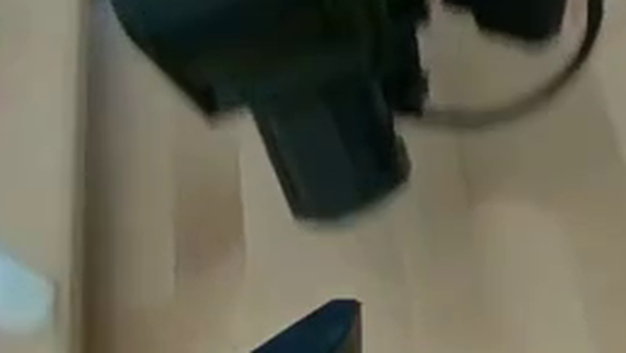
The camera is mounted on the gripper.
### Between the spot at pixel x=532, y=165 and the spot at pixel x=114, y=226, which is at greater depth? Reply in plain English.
Probably the spot at pixel x=114, y=226.

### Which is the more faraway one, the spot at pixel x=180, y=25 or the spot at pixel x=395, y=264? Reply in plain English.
The spot at pixel x=395, y=264 is the more distant one.

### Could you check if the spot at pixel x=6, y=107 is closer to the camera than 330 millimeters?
No

